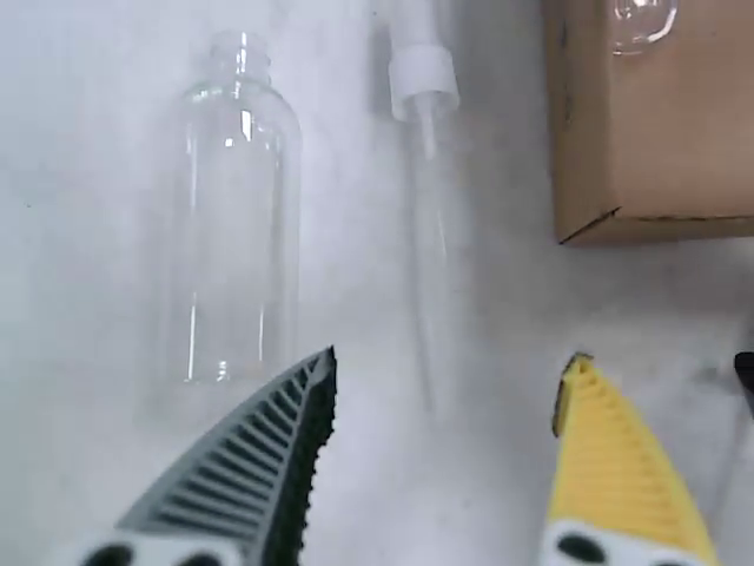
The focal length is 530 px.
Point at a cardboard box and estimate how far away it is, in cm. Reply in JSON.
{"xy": [653, 126], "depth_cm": 17.4}
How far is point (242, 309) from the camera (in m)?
0.19
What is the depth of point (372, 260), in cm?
18.2
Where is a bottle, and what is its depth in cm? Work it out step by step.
Position in the image: (229, 285)
Opposite edges: (224, 380), (241, 32)
Size in pixels = √((241 − 224)² + (380 − 32)²) = 348 px
Physical size ≈ 12.4 cm
Depth = focal length × physical size / size in pixels = 530 × 12.4 / 348 = 18.9 cm
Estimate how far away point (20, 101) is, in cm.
19.6
